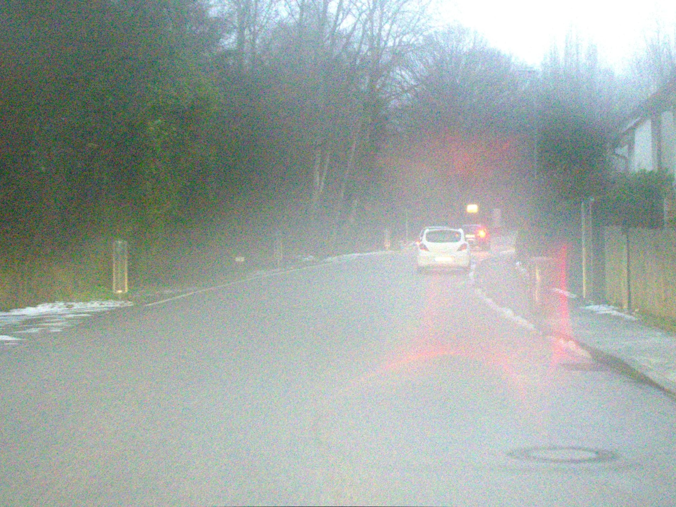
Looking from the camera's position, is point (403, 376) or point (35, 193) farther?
point (35, 193)

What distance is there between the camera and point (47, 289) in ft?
87.5

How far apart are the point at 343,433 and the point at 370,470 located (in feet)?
5.89

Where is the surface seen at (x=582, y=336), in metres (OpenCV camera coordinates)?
(3.20, 1.08, 18.98)

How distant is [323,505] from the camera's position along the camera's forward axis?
792 centimetres

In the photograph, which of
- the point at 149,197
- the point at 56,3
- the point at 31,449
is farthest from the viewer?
the point at 149,197

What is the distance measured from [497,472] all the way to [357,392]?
14.1ft

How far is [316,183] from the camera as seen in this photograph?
7576 centimetres

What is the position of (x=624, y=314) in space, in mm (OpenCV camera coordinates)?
(4563, 960, 23099)

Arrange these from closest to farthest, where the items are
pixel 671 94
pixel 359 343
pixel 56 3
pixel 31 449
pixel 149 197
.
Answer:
1. pixel 31 449
2. pixel 359 343
3. pixel 56 3
4. pixel 149 197
5. pixel 671 94

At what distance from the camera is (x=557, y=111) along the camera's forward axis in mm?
56761

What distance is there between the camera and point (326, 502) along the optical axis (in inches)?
316

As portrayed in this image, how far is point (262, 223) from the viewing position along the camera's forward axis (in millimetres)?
61528

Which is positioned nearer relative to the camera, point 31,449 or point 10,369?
point 31,449

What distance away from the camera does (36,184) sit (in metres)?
26.8

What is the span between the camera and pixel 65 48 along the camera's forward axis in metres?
26.4

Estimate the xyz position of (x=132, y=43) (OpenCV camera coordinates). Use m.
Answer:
(-3.80, -3.86, 26.69)

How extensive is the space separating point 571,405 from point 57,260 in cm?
1650

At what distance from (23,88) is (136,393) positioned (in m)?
14.5

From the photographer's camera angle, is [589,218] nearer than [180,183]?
Yes

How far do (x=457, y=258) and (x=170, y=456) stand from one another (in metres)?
36.8

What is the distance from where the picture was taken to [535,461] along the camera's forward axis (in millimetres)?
9442

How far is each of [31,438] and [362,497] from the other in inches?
118
